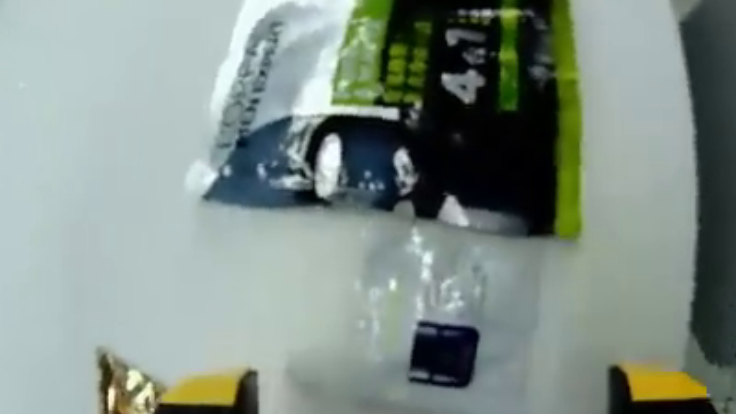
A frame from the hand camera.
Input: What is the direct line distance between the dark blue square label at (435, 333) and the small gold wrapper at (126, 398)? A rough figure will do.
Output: 16 cm
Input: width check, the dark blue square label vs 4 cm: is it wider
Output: nope
